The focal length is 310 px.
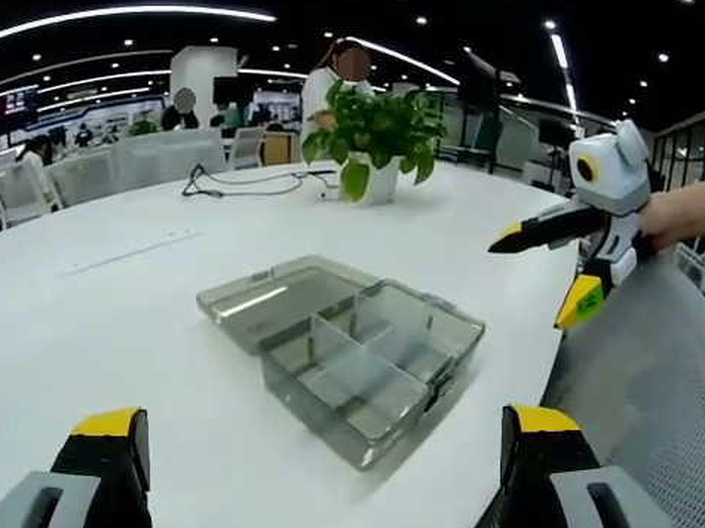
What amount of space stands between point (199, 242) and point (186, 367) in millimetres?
301

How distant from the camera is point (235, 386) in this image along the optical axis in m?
0.228

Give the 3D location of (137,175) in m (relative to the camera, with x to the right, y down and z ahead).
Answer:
(-0.770, -0.331, 0.909)

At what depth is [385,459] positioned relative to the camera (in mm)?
183

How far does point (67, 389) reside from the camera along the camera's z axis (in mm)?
175

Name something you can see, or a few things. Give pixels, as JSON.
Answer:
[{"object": "box", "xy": [374, 367]}]

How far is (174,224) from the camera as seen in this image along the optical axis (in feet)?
1.853

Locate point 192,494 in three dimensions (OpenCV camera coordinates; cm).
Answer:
(-9.6, 14.4, 13.6)

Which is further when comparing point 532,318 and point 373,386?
point 532,318

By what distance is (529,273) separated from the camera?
476mm

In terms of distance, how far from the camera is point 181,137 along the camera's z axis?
40.58 inches

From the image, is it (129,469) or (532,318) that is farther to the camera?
(532,318)

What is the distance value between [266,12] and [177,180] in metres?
4.330

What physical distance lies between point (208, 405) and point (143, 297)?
0.202 metres

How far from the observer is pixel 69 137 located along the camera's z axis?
3.846m

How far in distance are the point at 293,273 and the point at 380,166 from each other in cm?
44.0

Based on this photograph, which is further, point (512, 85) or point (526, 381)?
point (512, 85)

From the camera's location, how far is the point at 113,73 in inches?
150.98
